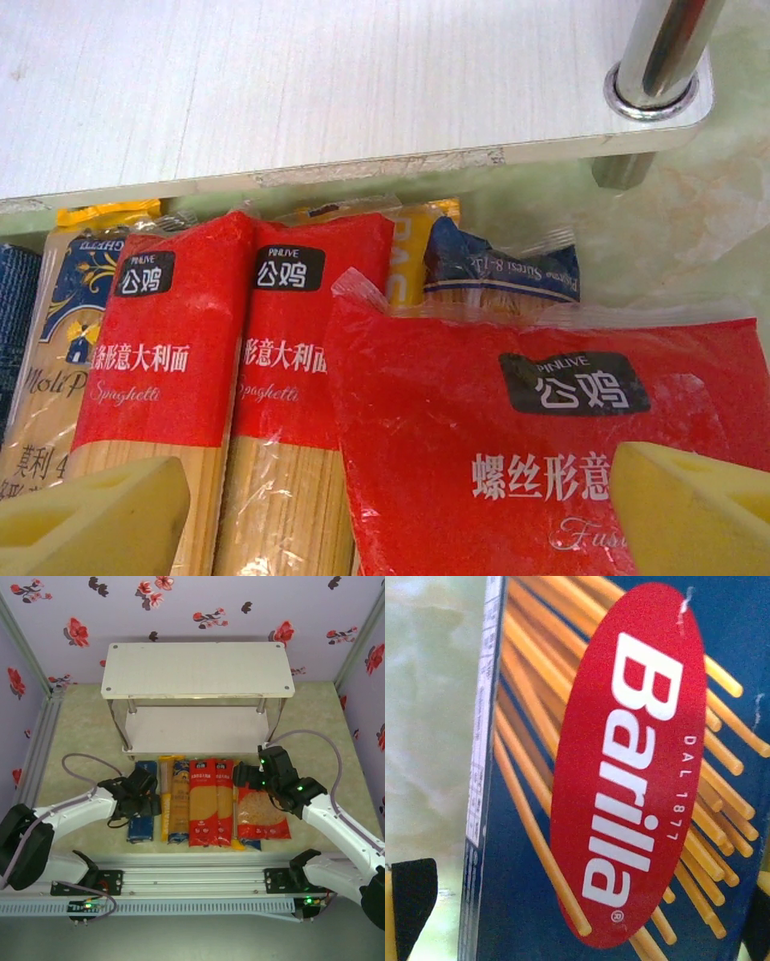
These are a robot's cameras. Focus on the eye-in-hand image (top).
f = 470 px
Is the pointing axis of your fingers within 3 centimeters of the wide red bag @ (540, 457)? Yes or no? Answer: No.
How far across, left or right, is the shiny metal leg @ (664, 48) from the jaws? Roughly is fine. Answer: Right 9 centimeters.
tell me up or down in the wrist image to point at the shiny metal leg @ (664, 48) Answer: Up.
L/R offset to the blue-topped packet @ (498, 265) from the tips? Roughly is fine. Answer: Right 5 centimeters.
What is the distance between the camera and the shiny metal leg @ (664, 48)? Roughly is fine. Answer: 15 centimeters.
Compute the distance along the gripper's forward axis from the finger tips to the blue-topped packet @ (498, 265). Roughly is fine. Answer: 12 centimeters.
